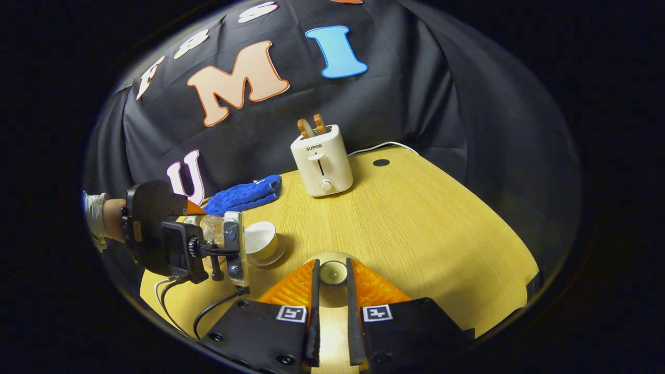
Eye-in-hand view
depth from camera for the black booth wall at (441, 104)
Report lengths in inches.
Approximately 18.2 inches.
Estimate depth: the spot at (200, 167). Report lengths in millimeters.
620 millimeters.
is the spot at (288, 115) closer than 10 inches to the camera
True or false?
false
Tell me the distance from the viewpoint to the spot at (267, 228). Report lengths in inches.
Close to 11.2 inches.
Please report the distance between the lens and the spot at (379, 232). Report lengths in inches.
The spot at (379, 232) sits about 10.6 inches away.
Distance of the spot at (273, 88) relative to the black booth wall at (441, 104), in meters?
It comes to 0.650 meters.
